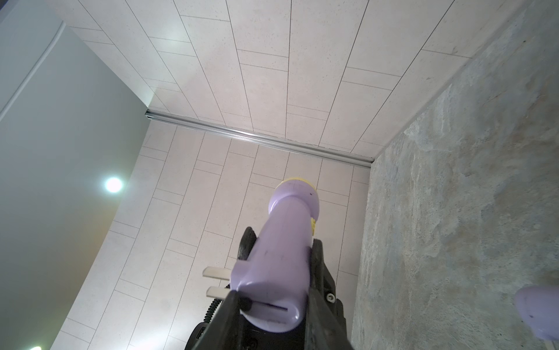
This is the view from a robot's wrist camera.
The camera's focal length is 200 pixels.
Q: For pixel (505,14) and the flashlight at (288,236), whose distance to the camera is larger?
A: It would be pixel (505,14).
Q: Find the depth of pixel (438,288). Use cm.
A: Somewhere near 30.3 centimetres.
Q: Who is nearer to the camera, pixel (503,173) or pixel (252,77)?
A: Pixel (503,173) sits closer.
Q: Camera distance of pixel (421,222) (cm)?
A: 37.3 centimetres from the camera.
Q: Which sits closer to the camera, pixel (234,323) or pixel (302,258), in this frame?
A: Looks like pixel (234,323).
